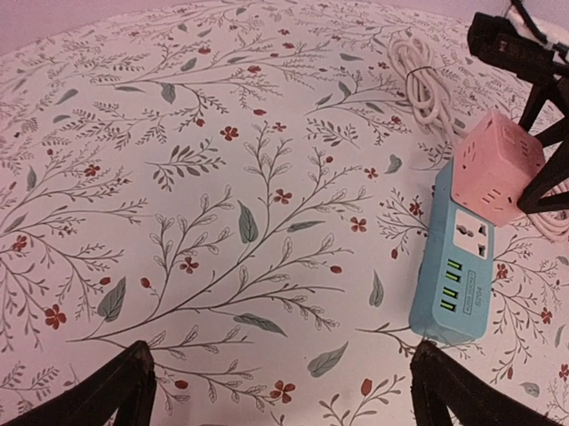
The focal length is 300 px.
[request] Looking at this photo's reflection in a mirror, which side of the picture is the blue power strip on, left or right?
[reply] Left.
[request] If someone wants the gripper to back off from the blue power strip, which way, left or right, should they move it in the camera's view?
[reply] Left.
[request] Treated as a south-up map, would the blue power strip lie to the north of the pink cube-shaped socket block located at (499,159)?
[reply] Yes.
